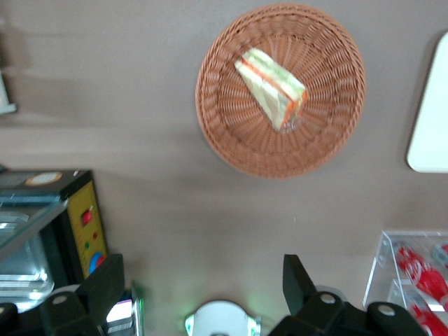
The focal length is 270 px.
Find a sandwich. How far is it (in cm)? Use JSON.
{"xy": [271, 87], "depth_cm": 41.7}
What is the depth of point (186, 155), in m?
0.566
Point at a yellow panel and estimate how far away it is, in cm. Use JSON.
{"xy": [78, 225], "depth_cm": 52.1}
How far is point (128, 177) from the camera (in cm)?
58.7
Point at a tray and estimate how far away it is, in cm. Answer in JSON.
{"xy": [431, 125], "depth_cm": 52.7}
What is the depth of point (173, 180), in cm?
58.6
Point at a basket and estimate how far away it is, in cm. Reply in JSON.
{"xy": [232, 133], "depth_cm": 53.2}
